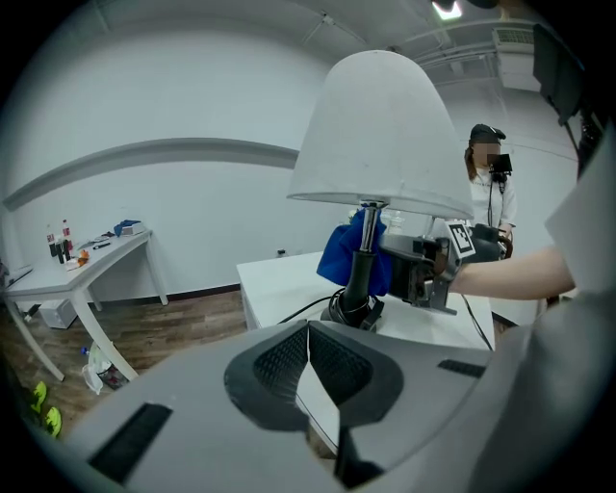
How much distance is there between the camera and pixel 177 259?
110.7 cm

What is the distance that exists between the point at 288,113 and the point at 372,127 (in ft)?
5.29

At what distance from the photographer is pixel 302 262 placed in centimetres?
49.5

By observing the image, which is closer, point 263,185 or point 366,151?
point 366,151

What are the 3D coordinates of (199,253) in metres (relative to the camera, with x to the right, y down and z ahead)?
(-1.031, 0.055, 1.210)

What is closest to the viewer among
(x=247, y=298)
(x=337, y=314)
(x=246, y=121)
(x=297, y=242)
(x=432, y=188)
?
(x=432, y=188)

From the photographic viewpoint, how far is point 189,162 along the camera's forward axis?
3.066ft

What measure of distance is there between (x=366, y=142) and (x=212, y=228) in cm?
147.3

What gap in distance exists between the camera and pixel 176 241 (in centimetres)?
106.4

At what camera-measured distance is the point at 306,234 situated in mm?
1782

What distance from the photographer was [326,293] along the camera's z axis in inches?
12.87

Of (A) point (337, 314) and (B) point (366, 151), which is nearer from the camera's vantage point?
(B) point (366, 151)

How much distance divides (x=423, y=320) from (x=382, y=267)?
0.576 ft

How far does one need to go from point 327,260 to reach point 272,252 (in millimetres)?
1440

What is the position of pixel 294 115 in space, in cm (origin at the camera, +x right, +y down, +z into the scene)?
(-13.1, -130.6, 113.1)

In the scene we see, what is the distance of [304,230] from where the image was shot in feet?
5.74

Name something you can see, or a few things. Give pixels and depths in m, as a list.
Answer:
- lamp stem [363, 263]: 0.188 m

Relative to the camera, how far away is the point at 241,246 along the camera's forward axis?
4.640 feet
